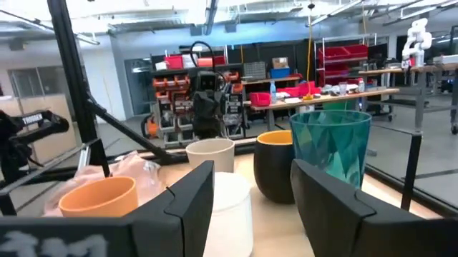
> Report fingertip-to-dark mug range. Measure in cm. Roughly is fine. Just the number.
25
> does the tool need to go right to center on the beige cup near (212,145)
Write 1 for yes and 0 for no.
0
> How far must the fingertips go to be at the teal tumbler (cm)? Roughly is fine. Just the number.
16
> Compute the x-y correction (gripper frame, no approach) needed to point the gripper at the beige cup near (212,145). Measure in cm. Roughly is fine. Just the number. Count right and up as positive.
[-4, -12]
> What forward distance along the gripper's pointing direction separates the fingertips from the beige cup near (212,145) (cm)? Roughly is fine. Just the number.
29
